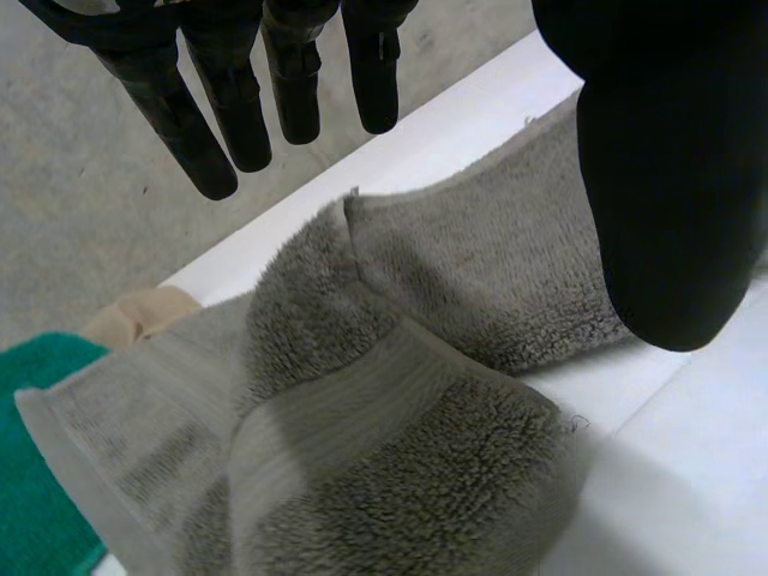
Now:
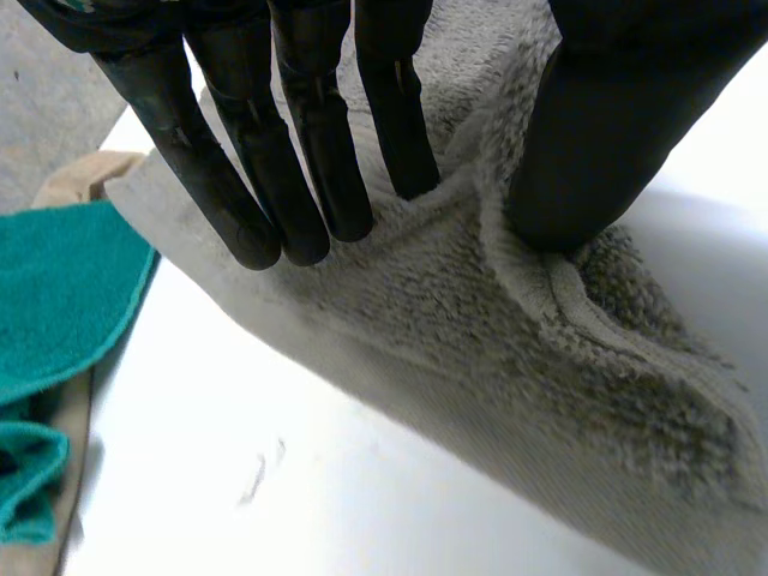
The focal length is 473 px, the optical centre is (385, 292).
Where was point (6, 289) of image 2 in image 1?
[3, 445]
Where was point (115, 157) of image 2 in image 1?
[185, 307]
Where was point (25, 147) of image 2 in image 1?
[123, 248]
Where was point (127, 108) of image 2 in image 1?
[225, 241]
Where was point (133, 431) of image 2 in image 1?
out of view
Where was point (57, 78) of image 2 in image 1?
[177, 201]
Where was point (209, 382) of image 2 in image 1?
out of view
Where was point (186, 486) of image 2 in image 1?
out of view
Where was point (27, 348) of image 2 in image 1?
out of view
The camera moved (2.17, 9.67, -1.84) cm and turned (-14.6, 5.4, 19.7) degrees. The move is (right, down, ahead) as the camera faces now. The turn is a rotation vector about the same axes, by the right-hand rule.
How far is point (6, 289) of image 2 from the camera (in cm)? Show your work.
In image 1: (3, 445)
Lens distortion: small
With the camera's turn undone = (3, 445) rotated by (14.6, -5.4, -19.7) degrees = (16, 452)
Shift in y = 452 - 289 = 163 px
Pixels from centre = 452 - 292 = 160 px
Depth = (focal length * move down - pixels from centre * move ahead) / shift = (473 * 9.67 - 160 * (-1.84)) / 163 = (4573.91 - (-294.4)) / 163 = 4868.31 / 163 = 29.9 cm
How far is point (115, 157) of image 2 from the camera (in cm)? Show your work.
In image 1: (185, 307)
Lens distortion: small
With the camera's turn undone = (185, 307) rotated by (14.6, -5.4, -19.7) degrees = (126, 264)
Shift in y = 264 - 157 = 107 px
Pixels from centre = 264 - 292 = -28 px
Depth = (focal length * move down - pixels from centre * move ahead) / shift = (473 * 9.67 - (-28) * (-1.84)) / 107 = (4573.91 - 51.52) / 107 = 4522.39 / 107 = 42.3 cm
